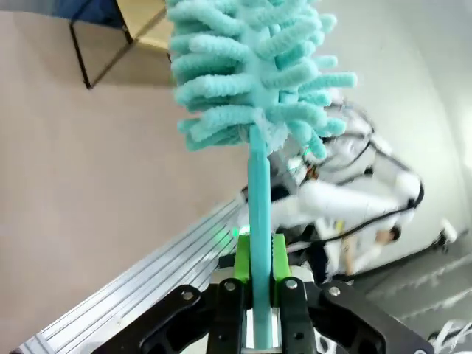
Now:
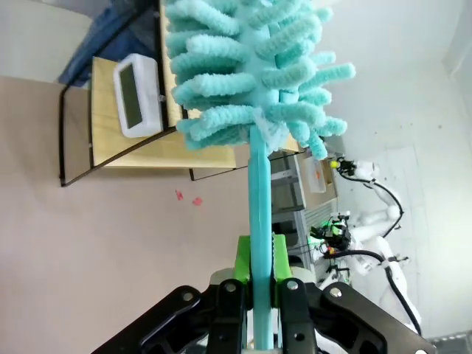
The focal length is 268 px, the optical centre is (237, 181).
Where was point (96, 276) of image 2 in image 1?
[132, 166]
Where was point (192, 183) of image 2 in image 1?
hidden
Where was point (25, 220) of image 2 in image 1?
[61, 116]
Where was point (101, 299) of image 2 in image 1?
[141, 187]
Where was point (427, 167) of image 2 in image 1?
[377, 87]
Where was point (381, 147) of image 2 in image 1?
hidden
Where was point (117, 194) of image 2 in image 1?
[133, 99]
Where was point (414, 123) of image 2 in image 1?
[355, 51]
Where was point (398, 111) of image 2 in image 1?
[338, 44]
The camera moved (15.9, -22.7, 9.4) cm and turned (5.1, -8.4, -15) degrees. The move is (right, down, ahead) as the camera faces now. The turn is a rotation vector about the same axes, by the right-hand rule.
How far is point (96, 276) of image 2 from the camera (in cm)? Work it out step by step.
In image 1: (132, 166)
Lens distortion: too large to triangulate
Depth: about 47.5 cm
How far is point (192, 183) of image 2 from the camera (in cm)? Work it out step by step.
In image 1: hidden, so can't triangulate
Depth: about 79.1 cm
